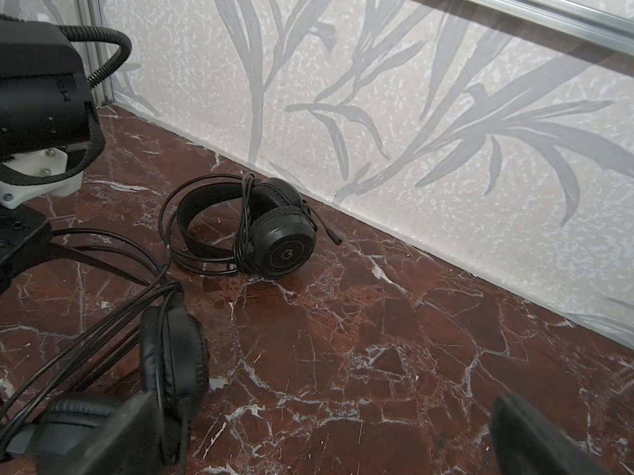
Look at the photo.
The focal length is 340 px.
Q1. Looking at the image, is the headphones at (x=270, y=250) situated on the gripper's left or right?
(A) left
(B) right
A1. (A) left

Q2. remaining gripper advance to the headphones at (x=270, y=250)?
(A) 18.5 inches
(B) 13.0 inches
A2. (B) 13.0 inches

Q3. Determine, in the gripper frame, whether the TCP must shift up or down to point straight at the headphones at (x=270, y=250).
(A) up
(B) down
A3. (B) down

